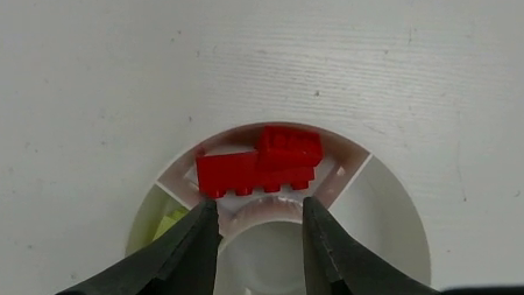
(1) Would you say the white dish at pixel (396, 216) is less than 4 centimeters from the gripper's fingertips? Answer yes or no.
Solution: no
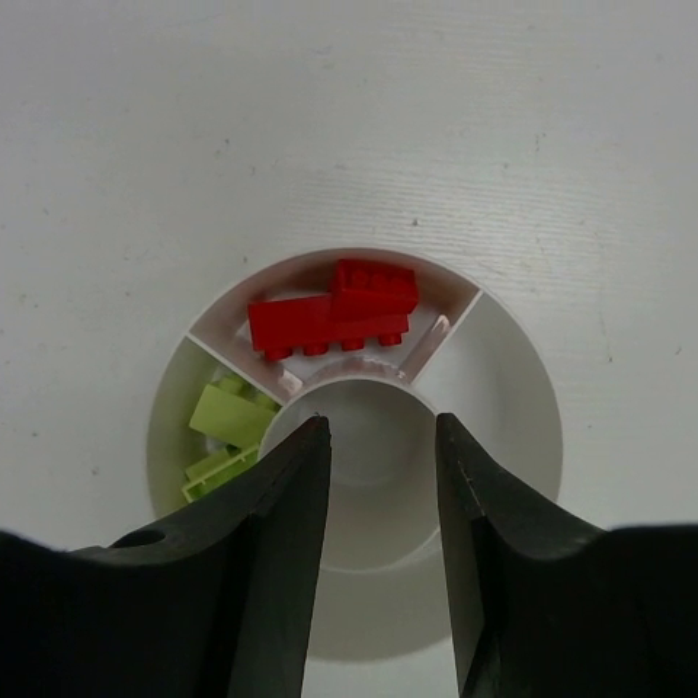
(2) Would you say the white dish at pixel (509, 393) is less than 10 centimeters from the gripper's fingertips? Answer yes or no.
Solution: yes
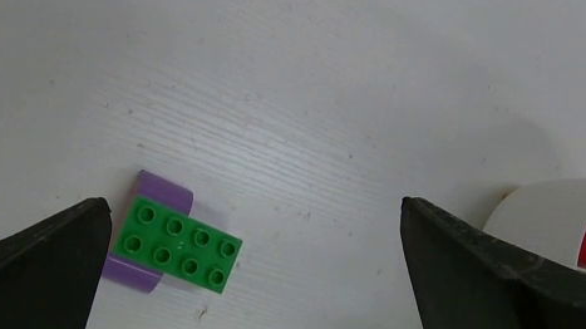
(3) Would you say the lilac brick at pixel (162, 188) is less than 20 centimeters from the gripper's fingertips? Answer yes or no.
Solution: yes
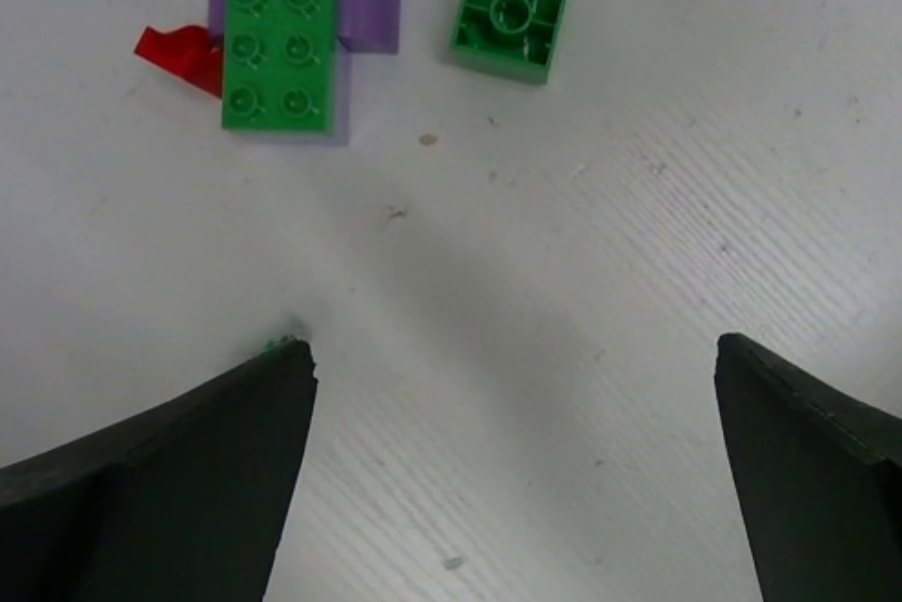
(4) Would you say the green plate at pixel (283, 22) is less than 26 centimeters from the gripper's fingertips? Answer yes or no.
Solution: yes
